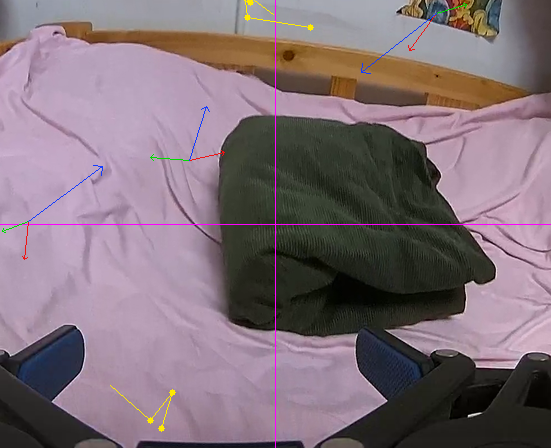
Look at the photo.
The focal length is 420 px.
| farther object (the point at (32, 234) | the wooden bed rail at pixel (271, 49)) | The wooden bed rail at pixel (271, 49) |
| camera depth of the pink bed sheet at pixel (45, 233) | 13.7 inches |
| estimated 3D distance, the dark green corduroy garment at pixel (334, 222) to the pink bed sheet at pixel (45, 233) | 10.2 inches |
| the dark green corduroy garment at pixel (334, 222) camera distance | 13.5 inches |
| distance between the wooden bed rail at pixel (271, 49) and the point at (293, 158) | 16.0 inches |
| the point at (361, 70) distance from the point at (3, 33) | 30.1 inches |
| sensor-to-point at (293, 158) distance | 15.8 inches |
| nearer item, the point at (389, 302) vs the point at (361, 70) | The point at (389, 302) |
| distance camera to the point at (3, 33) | 28.3 inches |
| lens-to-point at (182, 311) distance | 14.1 inches |
